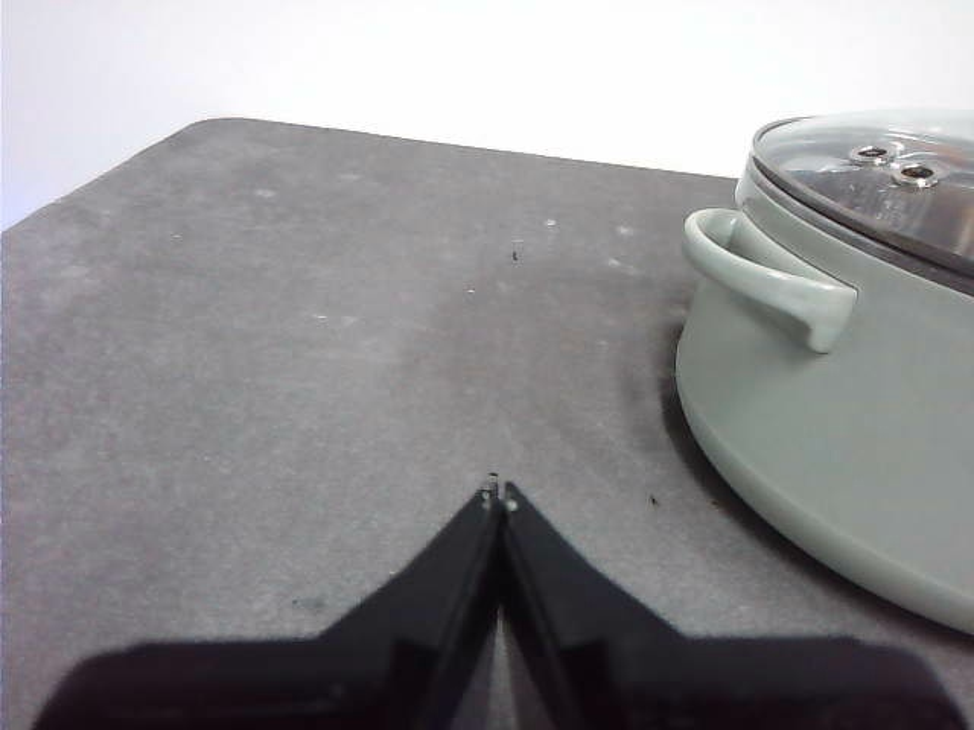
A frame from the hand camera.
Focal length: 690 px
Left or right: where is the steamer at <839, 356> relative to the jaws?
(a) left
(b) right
(b)

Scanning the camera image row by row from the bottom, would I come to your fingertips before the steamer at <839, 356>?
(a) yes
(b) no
(a)

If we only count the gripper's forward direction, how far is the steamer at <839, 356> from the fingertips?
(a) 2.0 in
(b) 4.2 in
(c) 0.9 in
(b)

